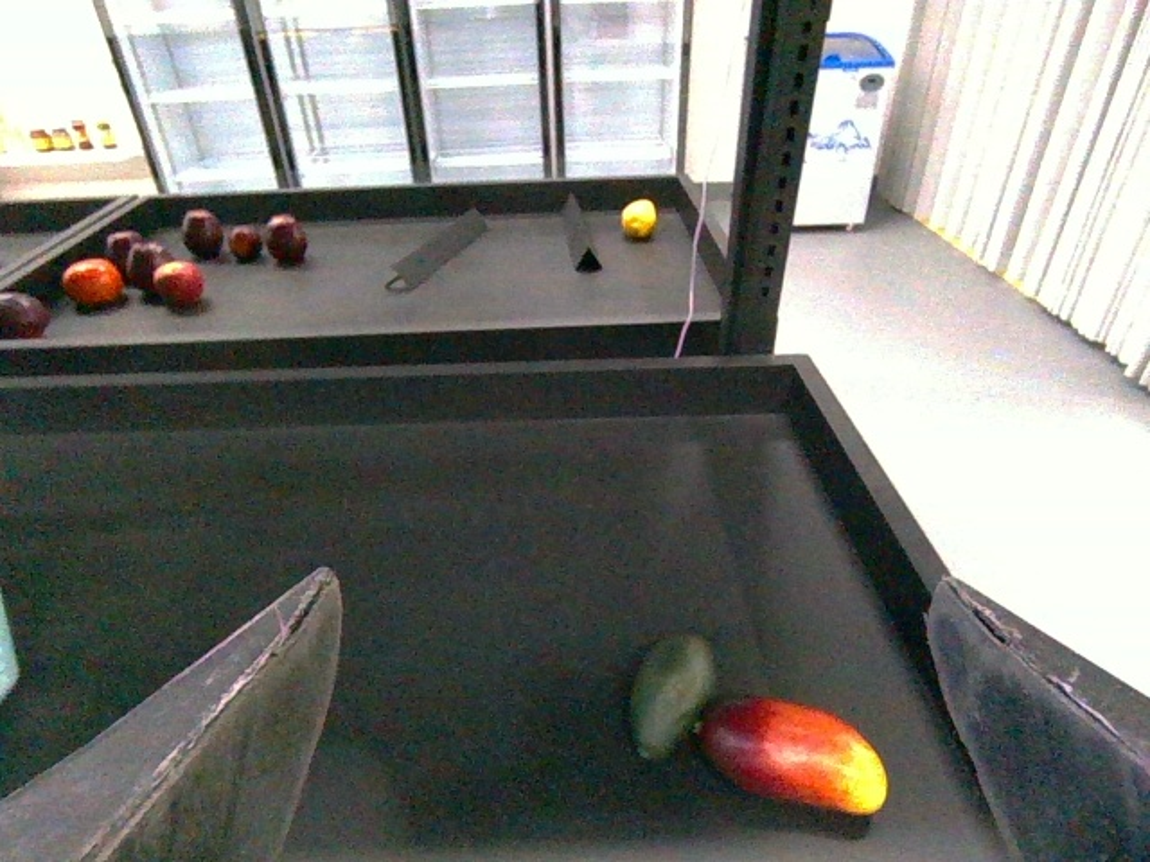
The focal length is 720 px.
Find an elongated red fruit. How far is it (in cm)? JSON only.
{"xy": [793, 753], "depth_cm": 45.9}
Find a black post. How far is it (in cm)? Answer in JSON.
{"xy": [787, 27], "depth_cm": 69.7}
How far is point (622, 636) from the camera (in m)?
0.606
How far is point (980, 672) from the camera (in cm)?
8.8
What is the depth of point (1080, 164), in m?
2.492
